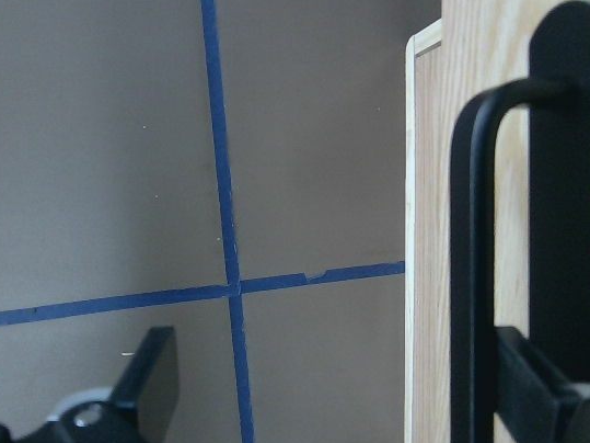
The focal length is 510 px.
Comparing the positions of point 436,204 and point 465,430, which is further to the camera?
point 436,204

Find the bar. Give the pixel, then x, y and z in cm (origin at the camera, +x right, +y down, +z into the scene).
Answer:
[470, 285], at (4.6, 1.7, 13.6)

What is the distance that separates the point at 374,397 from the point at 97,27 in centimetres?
33.9

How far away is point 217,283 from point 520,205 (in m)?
0.239

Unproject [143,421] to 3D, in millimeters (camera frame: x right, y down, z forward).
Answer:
(-33, 44, 112)

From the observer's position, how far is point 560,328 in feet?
0.523

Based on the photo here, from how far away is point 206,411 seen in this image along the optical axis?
385mm

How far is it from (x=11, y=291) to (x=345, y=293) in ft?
0.778

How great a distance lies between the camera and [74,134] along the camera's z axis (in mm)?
346

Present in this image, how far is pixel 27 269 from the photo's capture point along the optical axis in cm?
35.1

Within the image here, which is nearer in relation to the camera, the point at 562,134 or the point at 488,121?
the point at 488,121

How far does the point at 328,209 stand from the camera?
1.253 feet

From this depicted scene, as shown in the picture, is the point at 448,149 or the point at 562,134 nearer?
the point at 562,134

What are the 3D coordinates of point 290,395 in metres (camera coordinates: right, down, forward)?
(-0.003, 0.133, 0.395)

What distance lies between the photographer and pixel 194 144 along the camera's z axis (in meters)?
0.360

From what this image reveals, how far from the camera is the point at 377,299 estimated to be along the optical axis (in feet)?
1.304

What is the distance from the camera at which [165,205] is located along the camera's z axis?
1.187ft

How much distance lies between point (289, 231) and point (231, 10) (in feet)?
0.528
